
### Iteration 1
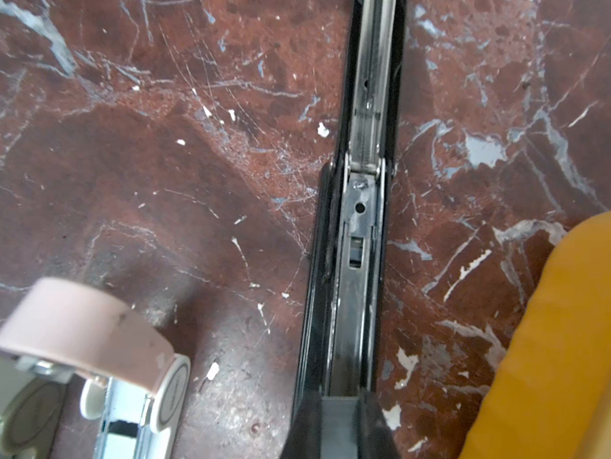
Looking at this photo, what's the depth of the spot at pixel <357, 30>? Measured from the camera, the spot at pixel <357, 30> is 12 cm away.
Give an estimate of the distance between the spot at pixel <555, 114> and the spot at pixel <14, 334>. The real-world distance between the spot at pixel <555, 114> and the spot at pixel <14, 334> is approximately 21 cm.
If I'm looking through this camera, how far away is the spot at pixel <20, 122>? Measured from the camera, the spot at pixel <20, 122> is 15 cm away.
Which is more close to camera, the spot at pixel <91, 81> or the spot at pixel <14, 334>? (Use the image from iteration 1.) Looking at the spot at pixel <91, 81> and the spot at pixel <14, 334>, what sits nearer the lens is the spot at pixel <14, 334>.

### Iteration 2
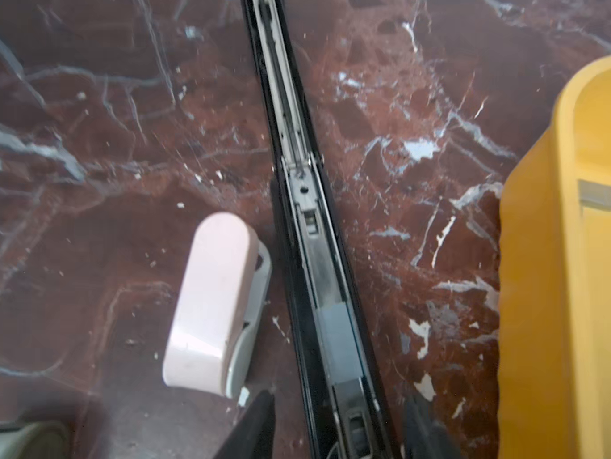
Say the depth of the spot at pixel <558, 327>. The spot at pixel <558, 327> sits 9 cm from the camera.
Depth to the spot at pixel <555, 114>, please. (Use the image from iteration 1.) Seen from the camera, the spot at pixel <555, 114> lies at a depth of 14 cm.
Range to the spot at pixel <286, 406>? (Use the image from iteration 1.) From the lens, the spot at pixel <286, 406> is about 14 cm away.
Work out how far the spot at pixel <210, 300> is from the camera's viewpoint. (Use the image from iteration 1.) The depth at the spot at pixel <210, 300> is 14 cm.
